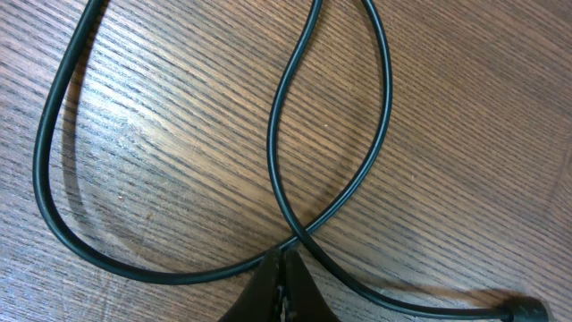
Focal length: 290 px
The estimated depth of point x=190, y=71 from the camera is 10.0 cm.
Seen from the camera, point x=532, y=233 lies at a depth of 12.3 cm.
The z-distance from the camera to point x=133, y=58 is 9.6 cm.
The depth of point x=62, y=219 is 8.8 cm.
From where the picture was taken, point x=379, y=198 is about 11.0 cm away.
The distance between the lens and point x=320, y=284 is 10.3 cm.
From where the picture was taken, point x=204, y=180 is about 9.8 cm away.
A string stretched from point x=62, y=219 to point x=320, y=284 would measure 8.6 cm.
